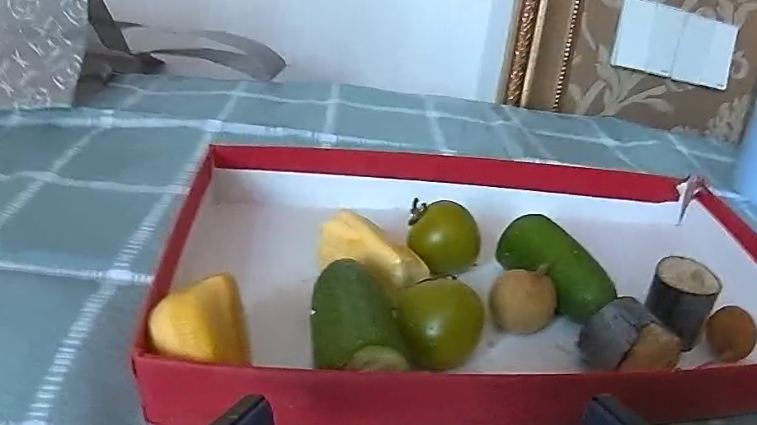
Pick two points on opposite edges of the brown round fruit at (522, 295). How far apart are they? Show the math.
Real size ≈ 2.8 cm
Opposite edges: (522, 269), (522, 333)
Apparent size = 333 − 269 = 64 px
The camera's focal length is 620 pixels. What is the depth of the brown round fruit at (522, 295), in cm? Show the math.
Depth = focal length × real size / apparent size = 620 × 2.8 / 64 = 27.1 cm
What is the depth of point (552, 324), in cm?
28.4
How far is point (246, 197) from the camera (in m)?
0.341
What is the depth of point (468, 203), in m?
0.369
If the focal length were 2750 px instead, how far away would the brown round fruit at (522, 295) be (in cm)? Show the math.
Depth = focal length × real size / apparent size = 2750 × 2.8 / 64 = 120.3 cm
